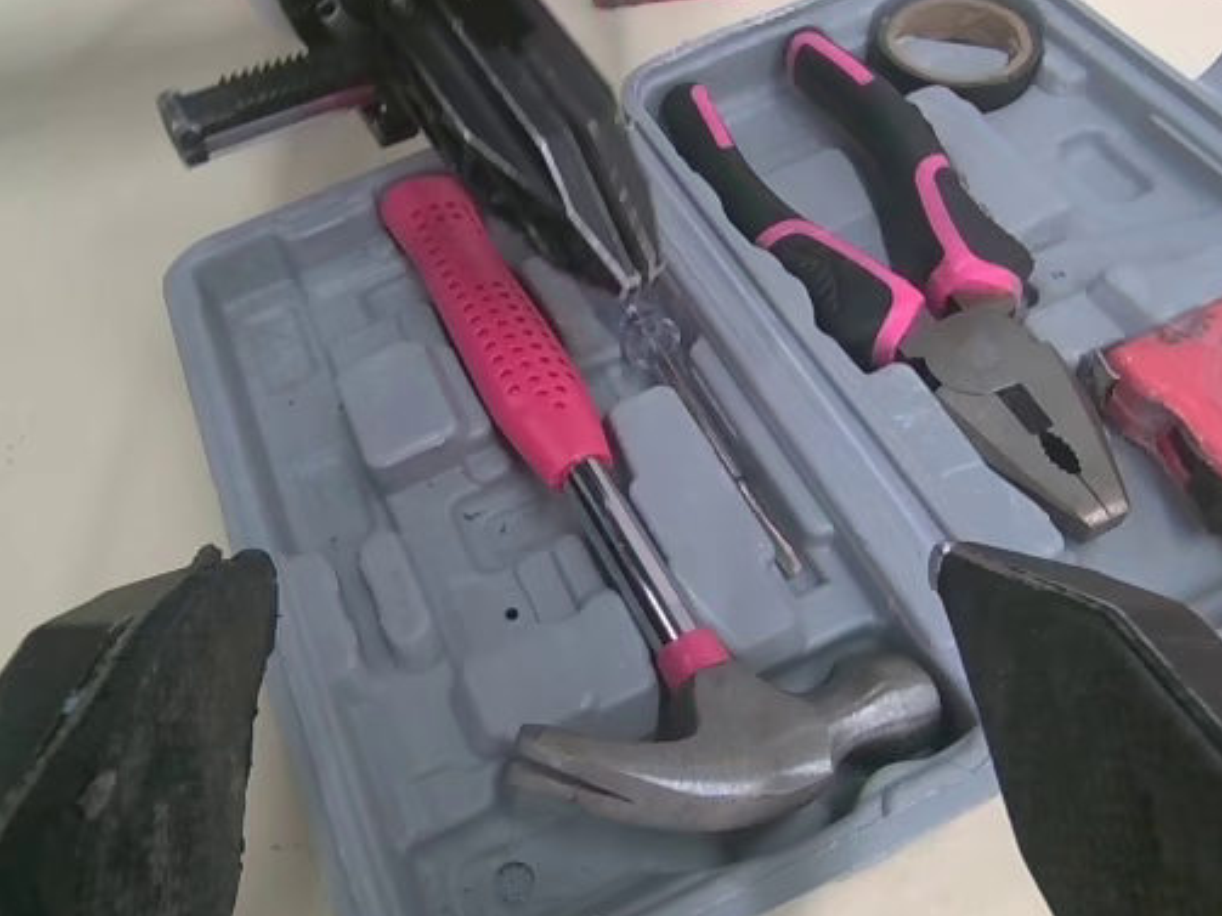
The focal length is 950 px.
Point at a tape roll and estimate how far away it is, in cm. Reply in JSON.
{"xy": [926, 42], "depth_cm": 25.6}
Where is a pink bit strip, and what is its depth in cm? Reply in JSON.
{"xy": [907, 309], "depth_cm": 20.0}
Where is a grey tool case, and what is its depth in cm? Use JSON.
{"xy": [453, 618], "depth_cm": 18.5}
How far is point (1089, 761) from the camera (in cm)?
7.3
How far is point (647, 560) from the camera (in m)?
0.181
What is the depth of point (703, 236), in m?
0.221
